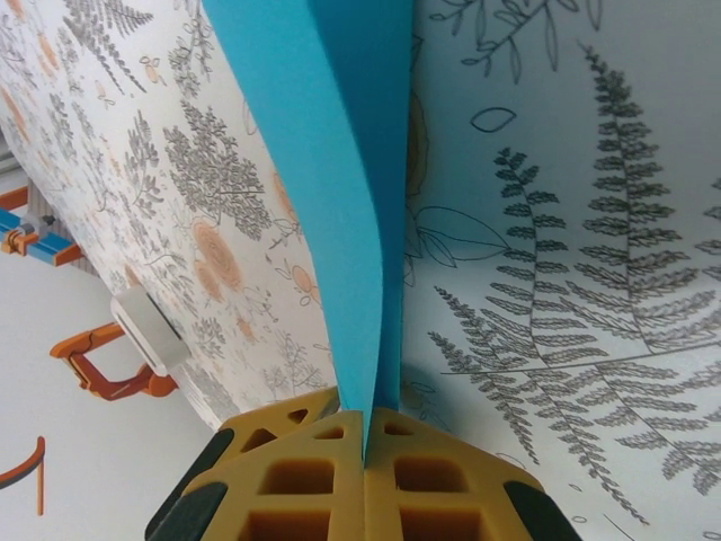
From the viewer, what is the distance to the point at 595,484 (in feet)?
0.383

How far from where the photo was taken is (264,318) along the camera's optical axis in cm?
23.2

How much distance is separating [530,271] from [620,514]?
74 mm

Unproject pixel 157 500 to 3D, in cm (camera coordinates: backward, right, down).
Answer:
(-66.5, -30.9, 35.0)

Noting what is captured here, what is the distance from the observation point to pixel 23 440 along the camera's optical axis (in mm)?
608

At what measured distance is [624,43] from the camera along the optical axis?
2.50 inches

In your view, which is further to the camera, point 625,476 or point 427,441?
point 625,476

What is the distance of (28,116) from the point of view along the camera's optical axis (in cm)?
39.9

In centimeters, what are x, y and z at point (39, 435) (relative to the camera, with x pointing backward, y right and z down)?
(-61.7, -45.2, 23.3)

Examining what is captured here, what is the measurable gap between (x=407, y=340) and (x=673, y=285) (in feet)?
0.271

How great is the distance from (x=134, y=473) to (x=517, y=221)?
2.459 ft

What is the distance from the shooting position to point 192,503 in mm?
60

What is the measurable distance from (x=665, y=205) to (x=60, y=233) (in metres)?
0.810

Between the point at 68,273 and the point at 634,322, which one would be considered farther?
the point at 68,273

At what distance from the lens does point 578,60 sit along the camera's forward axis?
0.069 m

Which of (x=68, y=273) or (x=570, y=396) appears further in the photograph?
(x=68, y=273)

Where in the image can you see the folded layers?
(338, 169)

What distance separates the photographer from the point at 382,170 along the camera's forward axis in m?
0.090
